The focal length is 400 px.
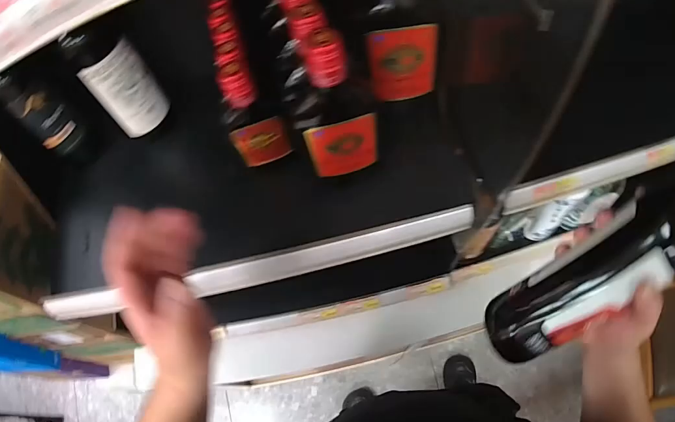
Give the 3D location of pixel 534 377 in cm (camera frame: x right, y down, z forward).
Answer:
(75.9, 63.3, 129.8)

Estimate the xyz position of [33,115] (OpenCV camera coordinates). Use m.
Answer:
(-0.385, -0.120, 0.390)

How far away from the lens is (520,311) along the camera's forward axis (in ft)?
1.02

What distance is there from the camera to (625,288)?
0.24 metres

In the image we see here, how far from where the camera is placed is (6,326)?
44.0cm

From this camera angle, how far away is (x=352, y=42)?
1.219 ft

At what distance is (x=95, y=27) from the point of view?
353 mm

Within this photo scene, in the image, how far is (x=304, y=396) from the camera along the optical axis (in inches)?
53.78

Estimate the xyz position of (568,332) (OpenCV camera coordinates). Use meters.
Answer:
(0.192, 0.100, 0.280)

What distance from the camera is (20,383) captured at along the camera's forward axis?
1388mm

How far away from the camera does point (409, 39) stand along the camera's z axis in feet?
1.20

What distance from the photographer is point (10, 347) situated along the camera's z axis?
517mm

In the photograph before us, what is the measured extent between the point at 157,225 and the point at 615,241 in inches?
13.61
